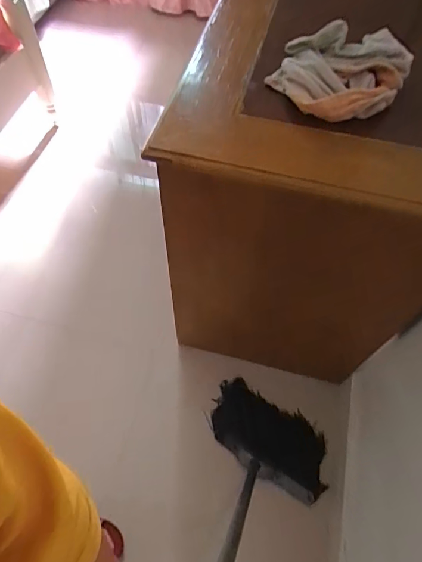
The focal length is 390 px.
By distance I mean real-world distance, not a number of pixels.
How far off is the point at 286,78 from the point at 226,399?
2.814 feet

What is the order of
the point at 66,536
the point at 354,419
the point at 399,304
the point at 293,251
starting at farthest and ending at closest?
the point at 354,419
the point at 399,304
the point at 293,251
the point at 66,536

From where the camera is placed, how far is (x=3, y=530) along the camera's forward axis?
0.236 metres

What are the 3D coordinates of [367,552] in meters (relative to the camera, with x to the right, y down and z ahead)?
(0.375, 0.651, 0.927)

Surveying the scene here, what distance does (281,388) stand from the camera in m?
1.163

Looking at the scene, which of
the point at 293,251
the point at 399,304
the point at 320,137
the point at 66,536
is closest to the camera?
the point at 66,536

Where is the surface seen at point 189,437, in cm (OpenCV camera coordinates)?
(-8.1, 57.7, 143.5)

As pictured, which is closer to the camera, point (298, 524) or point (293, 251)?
point (293, 251)

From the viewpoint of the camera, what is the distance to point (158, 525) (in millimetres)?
1344

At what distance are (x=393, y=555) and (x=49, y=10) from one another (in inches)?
97.59

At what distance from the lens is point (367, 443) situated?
40.15 inches

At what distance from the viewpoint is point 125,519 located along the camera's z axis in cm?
135.5

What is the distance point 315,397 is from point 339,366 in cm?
11.4

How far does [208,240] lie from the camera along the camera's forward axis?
0.835 metres

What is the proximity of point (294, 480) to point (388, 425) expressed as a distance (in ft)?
0.959

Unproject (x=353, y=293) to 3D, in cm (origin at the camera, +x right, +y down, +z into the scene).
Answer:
(34.7, 3.1, 95.2)

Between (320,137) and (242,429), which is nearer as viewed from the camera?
(320,137)

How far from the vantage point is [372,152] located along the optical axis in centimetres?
57.3

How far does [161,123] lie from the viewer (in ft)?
1.916

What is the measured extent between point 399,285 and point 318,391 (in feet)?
1.315

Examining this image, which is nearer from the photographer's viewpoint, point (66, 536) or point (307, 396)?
point (66, 536)

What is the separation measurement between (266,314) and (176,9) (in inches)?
62.78

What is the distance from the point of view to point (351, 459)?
1.029m
